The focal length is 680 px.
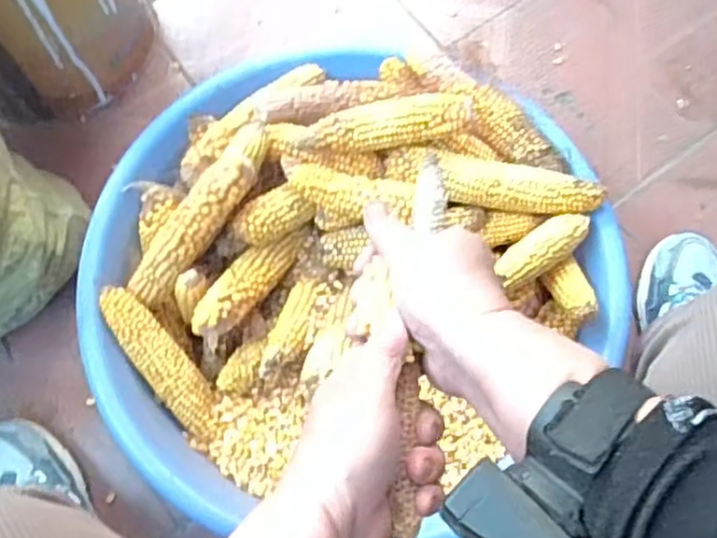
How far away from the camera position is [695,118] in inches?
33.87

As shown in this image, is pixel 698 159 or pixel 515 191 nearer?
pixel 515 191

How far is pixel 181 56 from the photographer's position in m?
0.90

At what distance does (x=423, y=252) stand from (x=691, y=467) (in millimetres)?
177

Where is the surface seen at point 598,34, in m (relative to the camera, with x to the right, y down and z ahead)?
(0.317, -0.310, 0.904)

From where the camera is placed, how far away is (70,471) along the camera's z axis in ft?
2.25

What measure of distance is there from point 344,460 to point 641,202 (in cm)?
64.7

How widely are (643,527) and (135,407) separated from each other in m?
0.45

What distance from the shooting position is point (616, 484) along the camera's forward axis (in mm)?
274

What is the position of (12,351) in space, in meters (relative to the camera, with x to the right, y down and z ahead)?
(-0.385, 0.092, 0.762)

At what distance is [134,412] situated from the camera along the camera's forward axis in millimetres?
591

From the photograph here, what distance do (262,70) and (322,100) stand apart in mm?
96

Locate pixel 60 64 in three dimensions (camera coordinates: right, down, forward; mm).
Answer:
(-335, -229, 769)

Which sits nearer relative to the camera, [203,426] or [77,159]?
[203,426]

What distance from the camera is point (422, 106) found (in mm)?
593

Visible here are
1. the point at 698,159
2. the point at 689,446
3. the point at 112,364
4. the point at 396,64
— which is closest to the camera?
the point at 689,446

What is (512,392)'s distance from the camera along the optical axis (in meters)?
0.32

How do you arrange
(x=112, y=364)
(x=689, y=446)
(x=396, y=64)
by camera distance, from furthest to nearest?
(x=396, y=64)
(x=112, y=364)
(x=689, y=446)

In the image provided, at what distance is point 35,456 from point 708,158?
83.2 centimetres

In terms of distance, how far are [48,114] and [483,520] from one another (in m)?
0.75

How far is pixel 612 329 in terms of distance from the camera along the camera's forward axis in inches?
23.88

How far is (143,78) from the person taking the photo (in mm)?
887

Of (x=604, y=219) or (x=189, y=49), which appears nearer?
(x=604, y=219)
